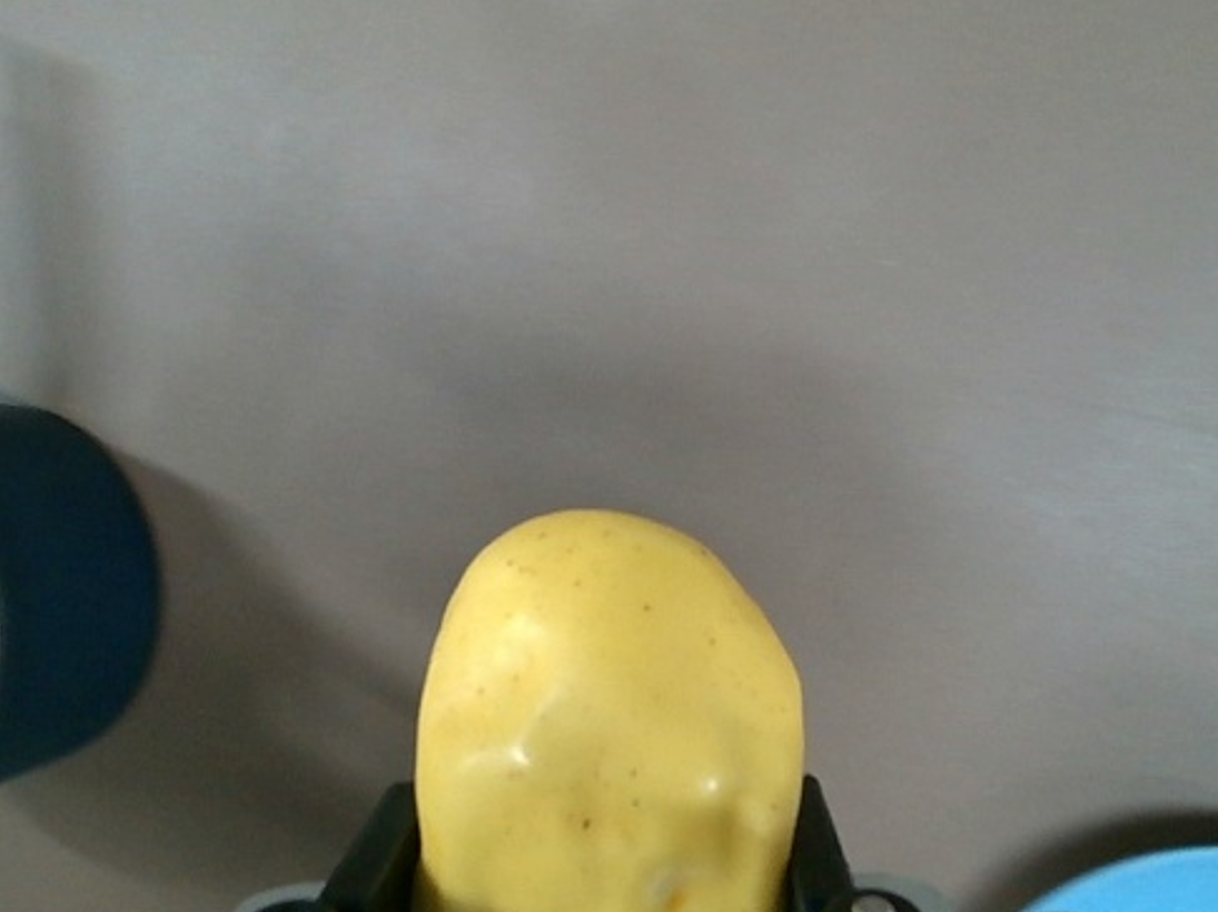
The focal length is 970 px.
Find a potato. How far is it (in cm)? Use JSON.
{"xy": [607, 722], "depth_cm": 12.2}
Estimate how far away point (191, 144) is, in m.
0.40
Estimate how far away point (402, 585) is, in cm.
38.4
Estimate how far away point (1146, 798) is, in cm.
32.4
